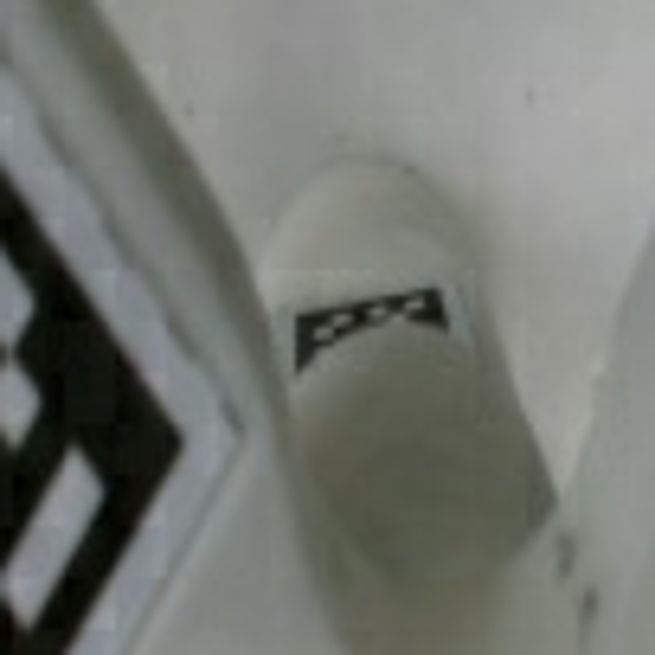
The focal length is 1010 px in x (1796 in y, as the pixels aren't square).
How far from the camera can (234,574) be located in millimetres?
55

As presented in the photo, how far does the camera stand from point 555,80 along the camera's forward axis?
173 mm

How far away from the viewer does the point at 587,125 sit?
0.174 m

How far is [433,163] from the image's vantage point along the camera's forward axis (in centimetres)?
17.4

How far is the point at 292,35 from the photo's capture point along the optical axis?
0.170m

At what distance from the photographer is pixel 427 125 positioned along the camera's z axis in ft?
0.569

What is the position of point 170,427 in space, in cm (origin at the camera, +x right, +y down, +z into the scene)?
(-0.8, 0.3, 5.3)

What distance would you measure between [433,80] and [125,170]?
0.414 ft

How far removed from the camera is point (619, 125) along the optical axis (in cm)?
17.4

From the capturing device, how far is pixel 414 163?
174mm

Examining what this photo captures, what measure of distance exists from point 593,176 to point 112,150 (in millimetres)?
138

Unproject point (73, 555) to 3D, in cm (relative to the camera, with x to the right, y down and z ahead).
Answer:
(-1.3, 0.7, 5.4)

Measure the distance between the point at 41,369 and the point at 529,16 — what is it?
0.433ft

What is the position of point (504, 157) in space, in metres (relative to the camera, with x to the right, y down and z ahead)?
(0.030, -0.016, 0.175)

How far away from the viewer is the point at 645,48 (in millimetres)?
172

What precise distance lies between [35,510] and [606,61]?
138 millimetres
